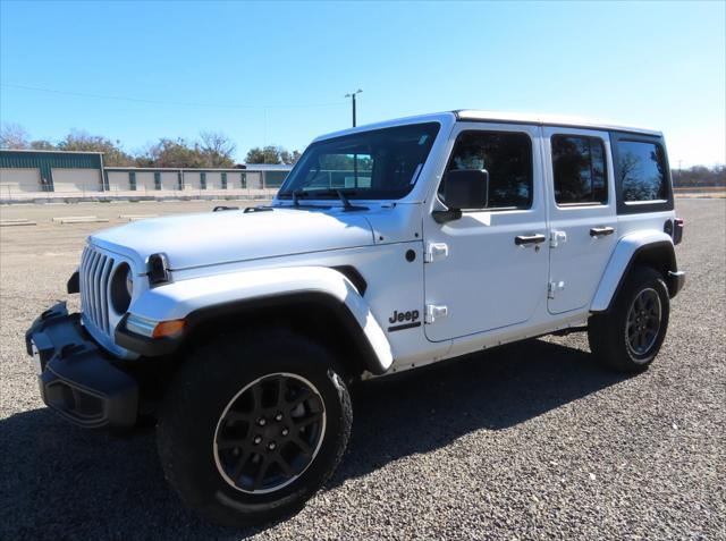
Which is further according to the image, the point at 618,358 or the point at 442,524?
the point at 618,358

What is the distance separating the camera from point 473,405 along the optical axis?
12.4 ft

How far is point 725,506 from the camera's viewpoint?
2.58m

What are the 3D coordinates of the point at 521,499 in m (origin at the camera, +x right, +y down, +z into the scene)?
(0.81, 1.18, 2.65)

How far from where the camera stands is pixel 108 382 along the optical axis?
7.19ft

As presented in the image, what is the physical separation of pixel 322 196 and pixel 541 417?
7.09ft

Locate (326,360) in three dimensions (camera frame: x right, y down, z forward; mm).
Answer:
(-184, 446, 2562)

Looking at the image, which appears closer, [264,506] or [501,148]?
[264,506]

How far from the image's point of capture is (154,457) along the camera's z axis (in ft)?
10.1

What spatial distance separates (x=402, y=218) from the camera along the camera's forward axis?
2873 mm

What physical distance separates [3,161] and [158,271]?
2371 inches

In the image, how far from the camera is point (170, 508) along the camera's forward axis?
2592 mm

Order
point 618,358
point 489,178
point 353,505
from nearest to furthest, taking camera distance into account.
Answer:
point 353,505
point 489,178
point 618,358

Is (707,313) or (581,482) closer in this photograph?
(581,482)

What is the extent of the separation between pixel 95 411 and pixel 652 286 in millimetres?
4285

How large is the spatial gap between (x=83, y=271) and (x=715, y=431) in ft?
13.4

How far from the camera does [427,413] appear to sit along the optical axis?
3.67 m

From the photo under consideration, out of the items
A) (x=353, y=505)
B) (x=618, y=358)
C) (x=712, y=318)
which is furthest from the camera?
(x=712, y=318)

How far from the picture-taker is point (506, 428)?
135 inches

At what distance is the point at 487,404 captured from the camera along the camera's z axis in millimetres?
3812

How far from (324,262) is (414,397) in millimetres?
1797

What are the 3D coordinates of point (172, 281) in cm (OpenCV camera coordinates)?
(-83, 5, 224)

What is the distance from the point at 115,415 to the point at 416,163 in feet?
6.83
